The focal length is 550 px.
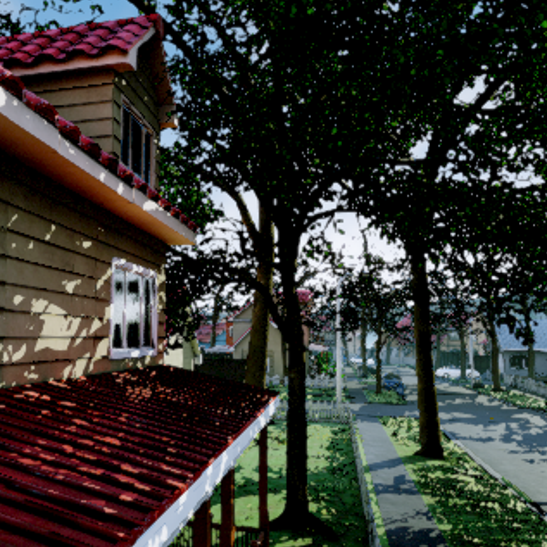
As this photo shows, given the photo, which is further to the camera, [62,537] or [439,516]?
[439,516]

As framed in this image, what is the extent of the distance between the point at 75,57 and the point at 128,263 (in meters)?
2.99

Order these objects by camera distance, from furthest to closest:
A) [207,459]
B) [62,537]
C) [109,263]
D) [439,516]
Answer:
[439,516] > [109,263] > [207,459] > [62,537]

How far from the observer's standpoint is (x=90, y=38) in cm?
772

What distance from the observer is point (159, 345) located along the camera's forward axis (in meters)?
9.34

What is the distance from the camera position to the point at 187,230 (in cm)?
948

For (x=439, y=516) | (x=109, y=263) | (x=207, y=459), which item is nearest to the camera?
(x=207, y=459)

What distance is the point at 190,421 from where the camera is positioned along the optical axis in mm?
5199

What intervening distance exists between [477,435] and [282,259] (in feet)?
62.5

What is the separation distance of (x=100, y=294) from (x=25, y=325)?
1854 mm

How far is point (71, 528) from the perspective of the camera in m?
2.36

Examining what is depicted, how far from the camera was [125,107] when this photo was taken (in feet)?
26.5

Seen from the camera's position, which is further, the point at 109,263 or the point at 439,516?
the point at 439,516

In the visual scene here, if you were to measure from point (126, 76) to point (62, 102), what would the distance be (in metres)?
1.05

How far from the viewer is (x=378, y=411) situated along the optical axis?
36.6 metres

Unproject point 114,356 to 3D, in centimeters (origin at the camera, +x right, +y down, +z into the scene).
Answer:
(-223, 114, 731)

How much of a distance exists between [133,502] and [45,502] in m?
0.46

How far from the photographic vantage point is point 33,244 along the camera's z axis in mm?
5283

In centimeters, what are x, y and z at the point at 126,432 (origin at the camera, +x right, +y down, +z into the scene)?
(-120, 127, 426)

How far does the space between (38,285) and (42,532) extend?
359 centimetres

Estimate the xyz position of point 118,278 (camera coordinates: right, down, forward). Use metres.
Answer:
(-2.28, 0.08, 7.66)

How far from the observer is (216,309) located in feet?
242

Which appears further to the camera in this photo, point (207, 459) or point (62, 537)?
point (207, 459)
